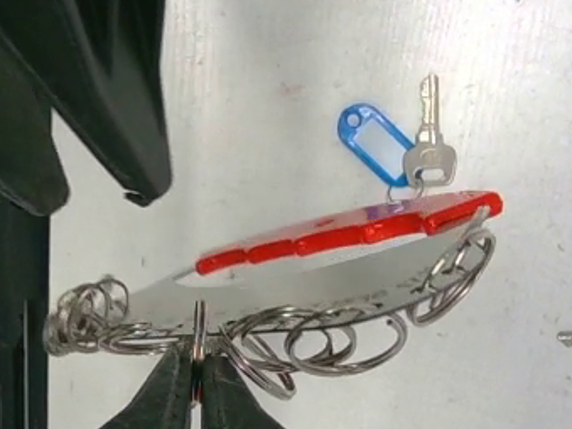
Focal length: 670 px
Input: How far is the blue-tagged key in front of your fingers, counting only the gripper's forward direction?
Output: 18.4 centimetres
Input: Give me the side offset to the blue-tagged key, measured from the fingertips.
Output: 8.1 centimetres to the right
